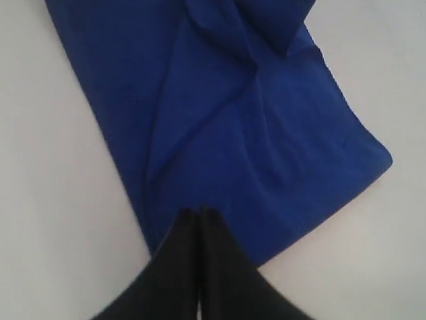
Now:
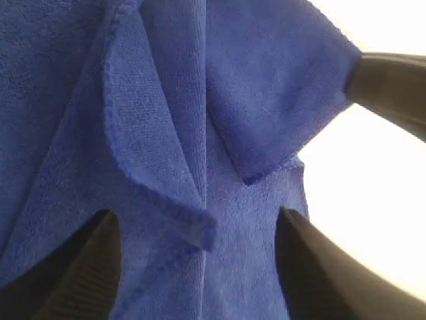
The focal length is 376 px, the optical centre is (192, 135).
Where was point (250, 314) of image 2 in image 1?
[308, 132]
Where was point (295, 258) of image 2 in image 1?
on the gripper
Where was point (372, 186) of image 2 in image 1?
[412, 82]
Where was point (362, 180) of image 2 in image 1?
[399, 77]
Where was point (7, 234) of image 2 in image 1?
[168, 66]
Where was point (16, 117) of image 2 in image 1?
[163, 25]
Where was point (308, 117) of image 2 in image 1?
[298, 0]
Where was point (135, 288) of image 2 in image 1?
[228, 97]
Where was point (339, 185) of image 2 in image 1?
[375, 78]
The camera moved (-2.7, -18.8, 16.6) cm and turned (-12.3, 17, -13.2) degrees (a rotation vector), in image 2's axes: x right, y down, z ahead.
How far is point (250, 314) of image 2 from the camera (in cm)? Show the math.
Match in image 1: (308, 132)
Lens distortion: small
Corrected for the turn = (308, 132) rotated by (12.3, -17, 13.2) degrees = (201, 66)
Disparity in y = 66 - 314 = -248 px
Pixels from centre = 66 - 135 = -69 px
Depth = (focal length · move down - pixels from centre · move ahead) / disparity = (376 · (-18.8) - (-69) · 16.6) / (-248) = (-7068.8 - (-1145.4)) / (-248) = -5923.4 / (-248) = 23.9 cm
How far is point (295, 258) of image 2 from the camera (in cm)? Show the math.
Match in image 1: it moves with the camera, so can't triangulate
Depth ≈ 10.9 cm
